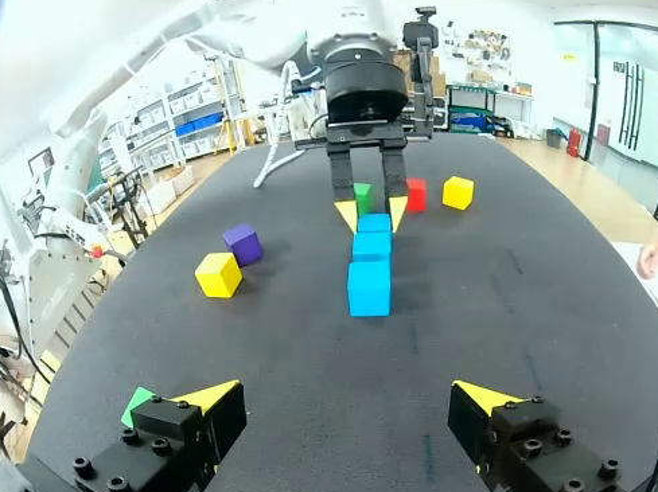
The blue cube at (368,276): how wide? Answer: 0.029 metres
